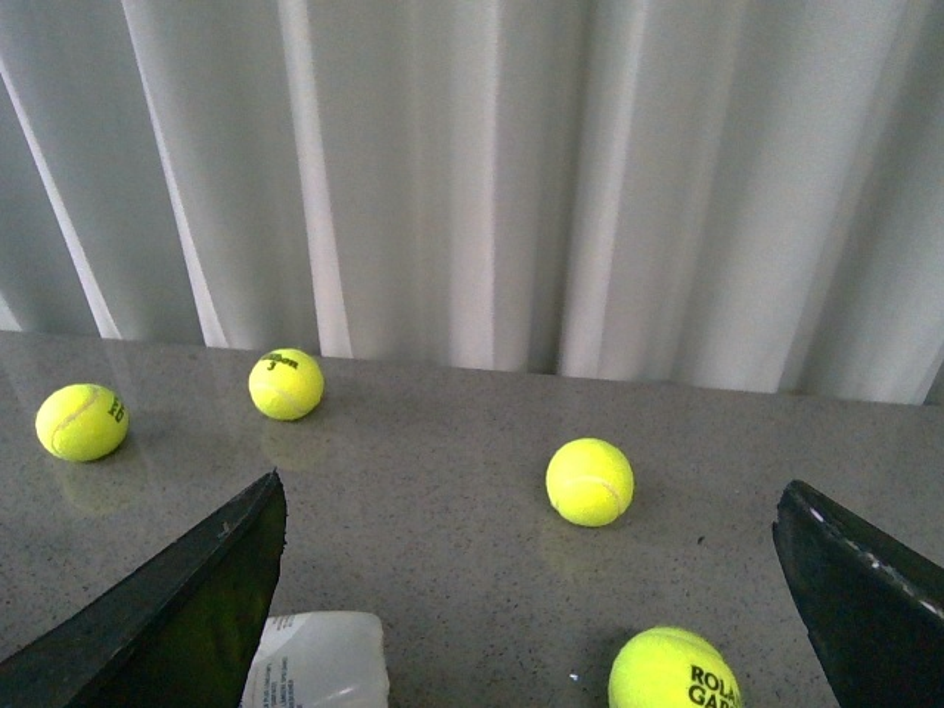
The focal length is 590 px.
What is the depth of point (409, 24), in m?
0.53
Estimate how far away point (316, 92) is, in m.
0.52
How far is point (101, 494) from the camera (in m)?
0.49
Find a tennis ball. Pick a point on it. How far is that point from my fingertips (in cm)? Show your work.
Where the fingertips would meet: at (518, 493), depth ≈ 10.0 cm
Tennis ball: at (592, 483), depth ≈ 44.1 cm
Forward = object depth − fingertip depth = 44.1 − 10.0 = 34.1 cm
Right of the fingertips ≈ 8.2 cm
Down from the fingertips ≈ 6.9 cm
Distance = √(forward² + right² + down²) = √(34.1² + 8.2² + 6.9²) = 35.7 cm
